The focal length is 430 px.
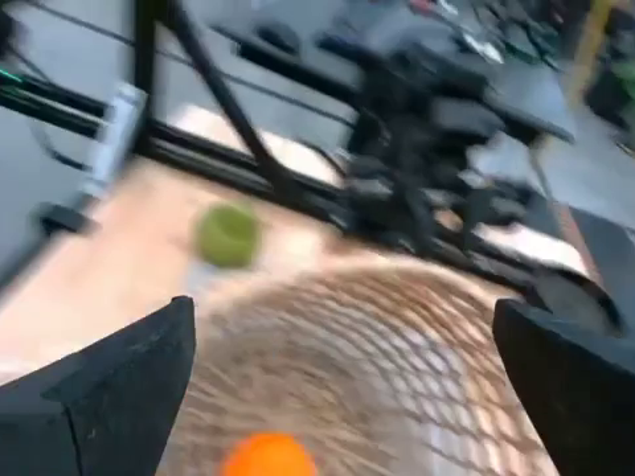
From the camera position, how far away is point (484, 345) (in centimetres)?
32.1

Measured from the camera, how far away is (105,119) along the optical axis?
64.1 centimetres

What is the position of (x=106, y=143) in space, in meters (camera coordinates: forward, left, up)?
(0.547, 0.272, 0.122)

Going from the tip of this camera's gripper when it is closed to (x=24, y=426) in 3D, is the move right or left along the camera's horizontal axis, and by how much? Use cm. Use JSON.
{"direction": "left", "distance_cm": 4.4}

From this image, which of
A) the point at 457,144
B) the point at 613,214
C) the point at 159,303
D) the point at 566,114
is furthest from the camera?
the point at 613,214

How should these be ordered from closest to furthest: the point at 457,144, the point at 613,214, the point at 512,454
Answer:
the point at 512,454 < the point at 457,144 < the point at 613,214

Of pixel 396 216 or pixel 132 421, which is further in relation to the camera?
pixel 396 216

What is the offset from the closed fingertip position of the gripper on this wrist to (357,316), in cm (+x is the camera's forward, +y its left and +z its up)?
(31.4, -3.0, -5.8)

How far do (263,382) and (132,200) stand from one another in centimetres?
30.2

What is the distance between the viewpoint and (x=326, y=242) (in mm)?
610

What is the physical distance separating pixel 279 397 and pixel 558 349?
370 mm

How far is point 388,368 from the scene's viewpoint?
443 millimetres

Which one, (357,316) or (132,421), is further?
(357,316)

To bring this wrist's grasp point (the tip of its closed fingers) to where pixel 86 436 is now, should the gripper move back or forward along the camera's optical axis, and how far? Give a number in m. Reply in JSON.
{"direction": "back", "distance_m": 0.048}

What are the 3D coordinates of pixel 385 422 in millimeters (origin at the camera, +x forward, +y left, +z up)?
(429, -68, -186)

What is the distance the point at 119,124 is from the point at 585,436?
0.591 metres

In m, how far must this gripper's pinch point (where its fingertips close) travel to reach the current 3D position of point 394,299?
0.273

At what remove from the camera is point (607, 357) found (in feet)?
0.240

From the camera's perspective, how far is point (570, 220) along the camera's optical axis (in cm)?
267.9

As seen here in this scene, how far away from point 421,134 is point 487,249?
0.351 metres

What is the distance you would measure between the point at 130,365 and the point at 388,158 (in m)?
0.375

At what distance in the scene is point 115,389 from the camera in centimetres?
6.8

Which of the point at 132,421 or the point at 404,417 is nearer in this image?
the point at 132,421

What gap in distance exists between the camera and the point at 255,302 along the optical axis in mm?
238

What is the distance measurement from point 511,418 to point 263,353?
23.8 centimetres

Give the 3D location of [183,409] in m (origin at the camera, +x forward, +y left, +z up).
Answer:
(0.386, 0.122, -0.156)

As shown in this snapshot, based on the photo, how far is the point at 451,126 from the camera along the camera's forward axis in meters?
0.387
